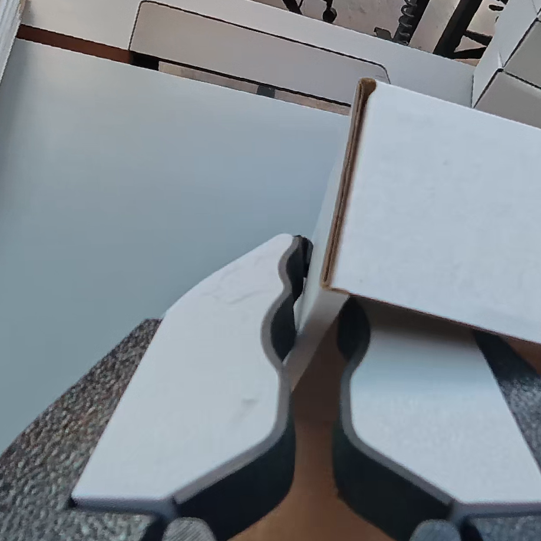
How far away does the point at (341,95) sit from the point where this was shot?
Depth: 46.2 centimetres.
Camera distance of the point at (307,511)?
21.5 centimetres or so.
Can you measure the point at (49,495) to the point at (271,520)?
Roughly 16.8 centimetres.
